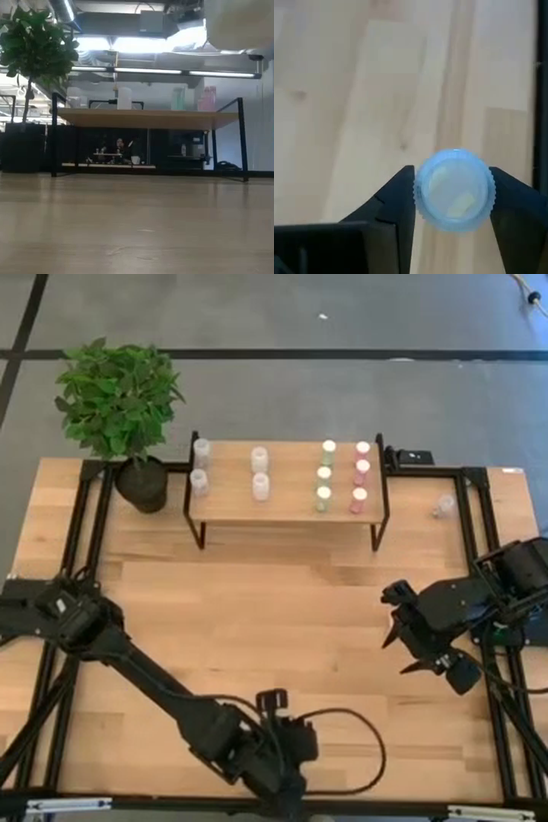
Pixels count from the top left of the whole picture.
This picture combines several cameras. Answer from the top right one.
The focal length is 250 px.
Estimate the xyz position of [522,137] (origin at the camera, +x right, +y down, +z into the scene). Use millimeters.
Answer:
(114, 0, 242)

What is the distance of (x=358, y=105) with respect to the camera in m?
0.263

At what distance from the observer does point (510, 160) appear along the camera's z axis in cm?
23.7

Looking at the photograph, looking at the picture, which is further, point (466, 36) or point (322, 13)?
point (322, 13)

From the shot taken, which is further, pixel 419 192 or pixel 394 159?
pixel 394 159

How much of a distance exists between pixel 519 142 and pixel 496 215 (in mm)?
171

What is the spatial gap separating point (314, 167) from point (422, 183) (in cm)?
18.3

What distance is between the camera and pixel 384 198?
0.076 metres

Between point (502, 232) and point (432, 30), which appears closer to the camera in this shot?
point (502, 232)

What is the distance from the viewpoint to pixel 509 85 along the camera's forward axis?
258 millimetres

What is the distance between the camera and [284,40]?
0.292m

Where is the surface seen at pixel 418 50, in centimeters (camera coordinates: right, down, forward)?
(0.9, -9.7, 27.7)

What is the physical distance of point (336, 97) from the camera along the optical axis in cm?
26.8

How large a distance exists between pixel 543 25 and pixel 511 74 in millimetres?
79

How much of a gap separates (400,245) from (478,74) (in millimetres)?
231

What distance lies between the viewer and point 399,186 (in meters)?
0.084

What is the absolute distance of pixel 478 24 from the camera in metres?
0.282
